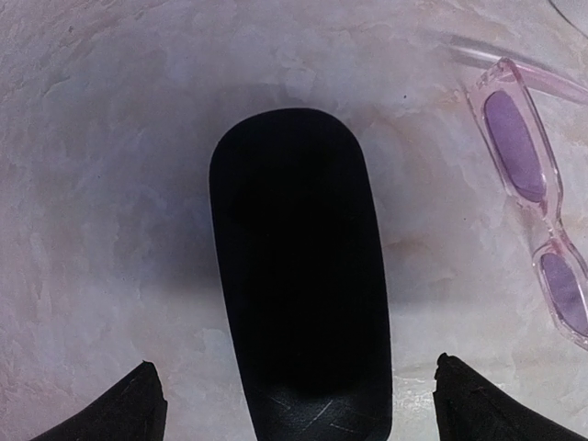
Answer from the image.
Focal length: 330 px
The camera sees the black case at pixel [299, 266] at a depth of 114 mm.
The estimated depth of pixel [276, 285] from the camera is 114 mm.
The vector from the black case at pixel [299, 266] to pixel [287, 357] has a length of 35 mm.
Pixel [419, 96] is at a depth of 140 mm.
